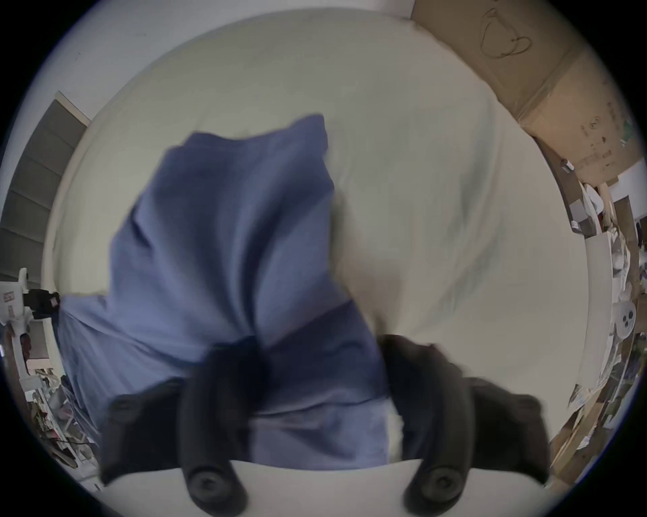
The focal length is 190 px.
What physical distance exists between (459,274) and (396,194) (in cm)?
6.2

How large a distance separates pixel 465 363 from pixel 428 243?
81 mm

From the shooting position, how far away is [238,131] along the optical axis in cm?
11.3

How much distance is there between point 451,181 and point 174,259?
180 millimetres

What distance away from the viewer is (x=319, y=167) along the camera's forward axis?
0.335 feet

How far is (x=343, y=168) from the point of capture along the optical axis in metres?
0.106

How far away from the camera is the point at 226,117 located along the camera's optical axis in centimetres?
11.6

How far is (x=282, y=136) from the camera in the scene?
10.1cm

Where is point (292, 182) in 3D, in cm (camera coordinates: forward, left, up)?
(9.8, 1.7, 4.2)

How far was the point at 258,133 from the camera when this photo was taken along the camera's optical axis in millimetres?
112

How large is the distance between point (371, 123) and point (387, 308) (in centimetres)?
12.5

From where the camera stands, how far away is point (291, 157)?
0.099 meters

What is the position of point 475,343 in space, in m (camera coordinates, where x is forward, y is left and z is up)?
(0.089, -0.097, -0.054)

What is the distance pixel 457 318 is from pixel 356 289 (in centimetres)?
6.6

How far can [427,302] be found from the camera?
0.308ft

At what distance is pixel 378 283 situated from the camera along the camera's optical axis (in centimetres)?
9.6

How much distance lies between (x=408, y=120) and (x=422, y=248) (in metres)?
0.103

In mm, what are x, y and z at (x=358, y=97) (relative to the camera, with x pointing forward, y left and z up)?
(118, -29, 131)
